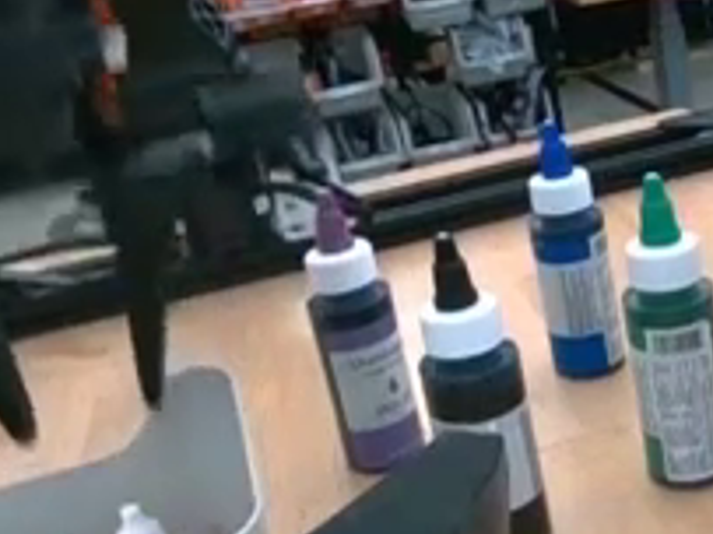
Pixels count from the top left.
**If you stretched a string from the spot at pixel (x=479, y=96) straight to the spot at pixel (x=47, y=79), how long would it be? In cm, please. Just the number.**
227.2

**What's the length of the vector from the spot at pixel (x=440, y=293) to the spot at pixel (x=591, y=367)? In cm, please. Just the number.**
16.5

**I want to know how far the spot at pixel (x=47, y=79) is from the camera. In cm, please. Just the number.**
31.0

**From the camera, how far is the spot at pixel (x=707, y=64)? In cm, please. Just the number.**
328.3

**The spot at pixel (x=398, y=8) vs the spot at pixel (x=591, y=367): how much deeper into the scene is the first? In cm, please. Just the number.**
187.6

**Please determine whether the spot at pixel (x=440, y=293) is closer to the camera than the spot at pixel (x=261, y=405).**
Yes

